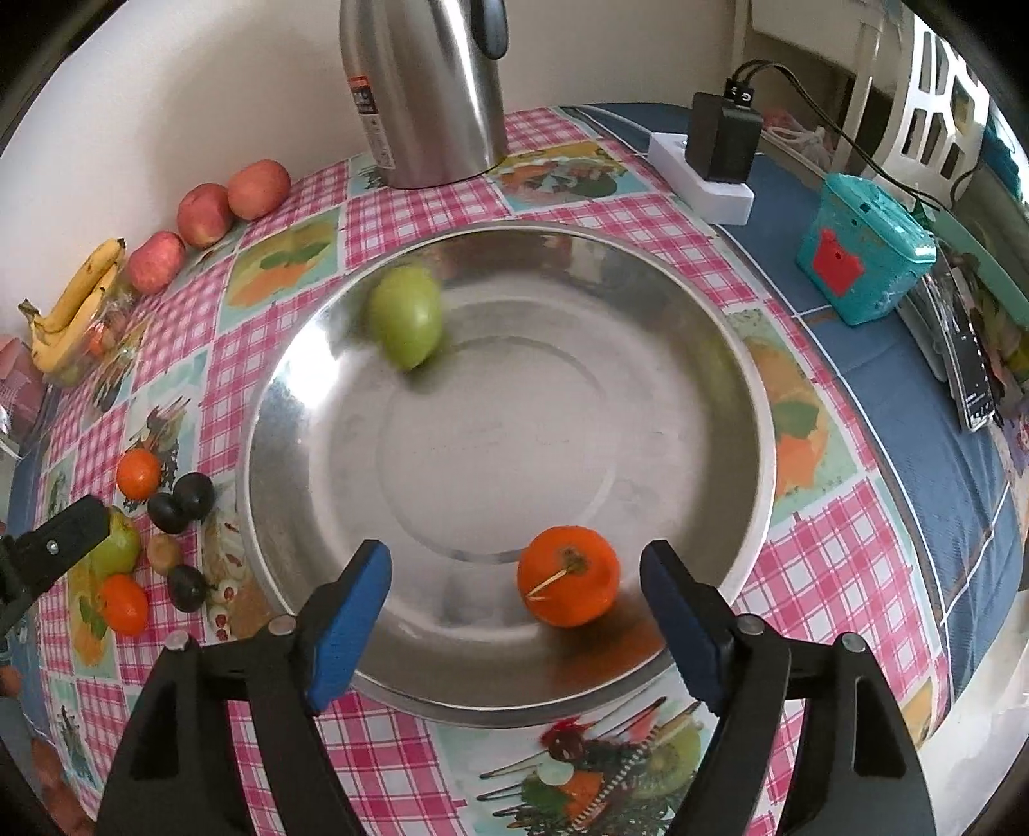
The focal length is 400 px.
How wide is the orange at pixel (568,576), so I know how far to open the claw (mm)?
35
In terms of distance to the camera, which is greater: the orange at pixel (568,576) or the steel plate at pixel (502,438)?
steel plate
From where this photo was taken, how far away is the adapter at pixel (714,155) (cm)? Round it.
19
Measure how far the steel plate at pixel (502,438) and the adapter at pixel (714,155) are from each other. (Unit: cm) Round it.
24
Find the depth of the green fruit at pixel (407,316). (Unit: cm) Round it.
18
